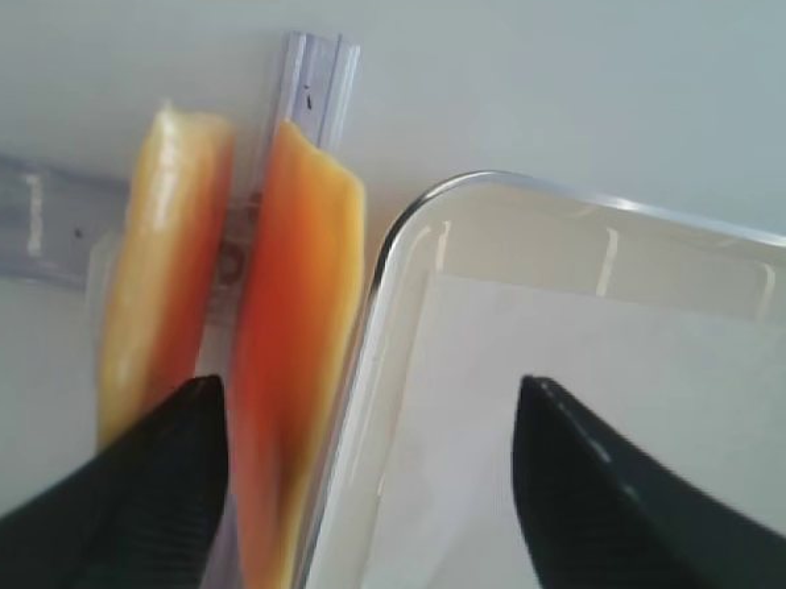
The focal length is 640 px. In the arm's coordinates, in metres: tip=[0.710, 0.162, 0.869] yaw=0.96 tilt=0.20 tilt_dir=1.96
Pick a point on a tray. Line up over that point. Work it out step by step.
Tray: pixel (397, 257)
Where the gripper would land: (337, 292)
Gap right in the image ≈ 0.018 m
Gap up in the image ≈ 0.011 m
Image right, in the arm's axes = (cos(yaw), sin(yaw)) = (cos(0.96), sin(0.96)) = (0.574, 0.819)
Image up, in the arm's axes = (-sin(yaw), cos(yaw)) = (-0.819, 0.574)
Move = gap right * image right + gap up * image up = 0.018 * (0.574, 0.819) + 0.011 * (-0.819, 0.574) = (0.001, 0.021) m
Goal = tip + move = (0.710, 0.162) + (0.001, 0.021) = (0.711, 0.183) m
Length of the move = sqrt(0.001^2 + 0.021^2) = 0.021 m
Already lined up (within 0.02 m)? 0.021 >= 0.02, so no
